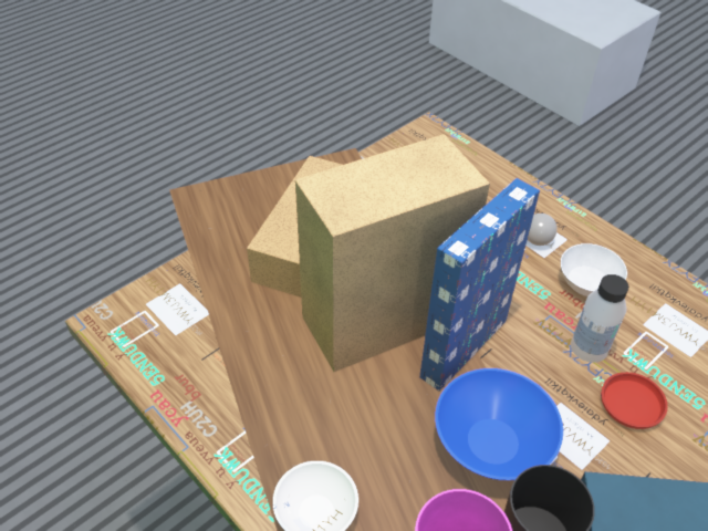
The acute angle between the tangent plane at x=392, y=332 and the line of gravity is 0°.
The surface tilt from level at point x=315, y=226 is 90°.
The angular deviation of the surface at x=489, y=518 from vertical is 3°.
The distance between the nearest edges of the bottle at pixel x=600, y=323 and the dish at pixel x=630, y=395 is 3 cm.
